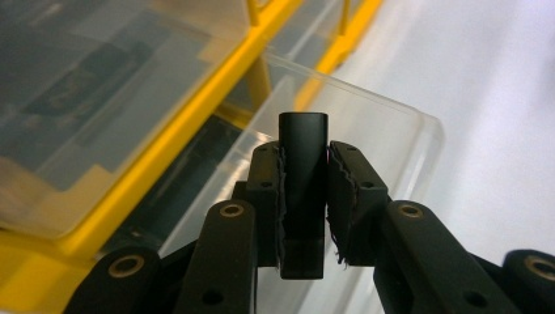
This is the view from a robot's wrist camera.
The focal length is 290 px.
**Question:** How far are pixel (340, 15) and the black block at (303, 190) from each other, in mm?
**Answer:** Somewhere around 201 millimetres.

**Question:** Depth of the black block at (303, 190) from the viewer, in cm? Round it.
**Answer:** About 9 centimetres from the camera.

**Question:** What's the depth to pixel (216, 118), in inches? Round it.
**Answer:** It's roughly 9 inches from the lens.

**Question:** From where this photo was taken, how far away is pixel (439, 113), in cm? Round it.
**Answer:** About 24 centimetres from the camera.

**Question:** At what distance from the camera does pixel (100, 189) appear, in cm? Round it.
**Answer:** Pixel (100, 189) sits about 9 centimetres away.

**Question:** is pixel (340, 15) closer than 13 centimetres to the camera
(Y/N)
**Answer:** N

